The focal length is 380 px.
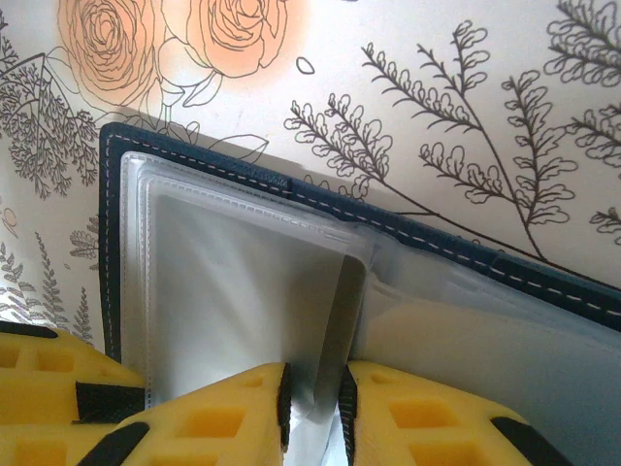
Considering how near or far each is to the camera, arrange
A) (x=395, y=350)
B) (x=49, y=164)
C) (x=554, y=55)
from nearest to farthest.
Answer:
(x=554, y=55), (x=395, y=350), (x=49, y=164)

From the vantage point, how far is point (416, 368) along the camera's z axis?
0.080 m

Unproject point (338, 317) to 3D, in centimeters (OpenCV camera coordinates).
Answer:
(0.5, 1.8, 8.1)

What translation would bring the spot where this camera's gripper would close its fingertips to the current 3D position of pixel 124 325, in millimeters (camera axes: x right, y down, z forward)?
(-57, -8, 19)

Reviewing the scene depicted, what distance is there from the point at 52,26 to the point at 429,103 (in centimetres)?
10.8

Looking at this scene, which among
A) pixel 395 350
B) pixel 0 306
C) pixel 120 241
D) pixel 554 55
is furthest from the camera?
pixel 0 306

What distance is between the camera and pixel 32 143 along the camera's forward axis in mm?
126

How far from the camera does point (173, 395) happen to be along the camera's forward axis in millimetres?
110

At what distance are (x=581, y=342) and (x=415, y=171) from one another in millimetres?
42

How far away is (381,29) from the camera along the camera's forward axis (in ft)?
0.231

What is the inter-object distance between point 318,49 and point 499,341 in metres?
0.067

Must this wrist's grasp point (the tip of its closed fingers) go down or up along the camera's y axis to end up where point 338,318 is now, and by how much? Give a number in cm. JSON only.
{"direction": "up", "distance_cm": 1.7}

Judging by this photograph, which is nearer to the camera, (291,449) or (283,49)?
(283,49)

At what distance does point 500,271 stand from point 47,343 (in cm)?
12.4

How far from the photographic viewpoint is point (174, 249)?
0.310ft

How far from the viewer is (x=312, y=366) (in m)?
0.088

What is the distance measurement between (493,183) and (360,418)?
0.050m

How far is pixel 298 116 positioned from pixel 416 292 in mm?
45

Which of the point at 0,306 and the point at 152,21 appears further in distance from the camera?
the point at 0,306

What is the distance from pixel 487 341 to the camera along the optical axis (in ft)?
0.237

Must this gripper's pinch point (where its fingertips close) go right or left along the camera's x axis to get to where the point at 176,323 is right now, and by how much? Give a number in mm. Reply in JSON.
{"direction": "left", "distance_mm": 38}

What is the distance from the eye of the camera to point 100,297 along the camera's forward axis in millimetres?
129

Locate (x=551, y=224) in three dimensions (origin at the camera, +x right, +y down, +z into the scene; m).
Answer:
(0.042, -0.001, 0.067)

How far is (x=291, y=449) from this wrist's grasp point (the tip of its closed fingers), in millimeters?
24

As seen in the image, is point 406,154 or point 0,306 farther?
point 0,306

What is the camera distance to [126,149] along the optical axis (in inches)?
3.98

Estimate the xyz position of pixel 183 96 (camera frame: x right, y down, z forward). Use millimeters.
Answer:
(-32, -34, 94)
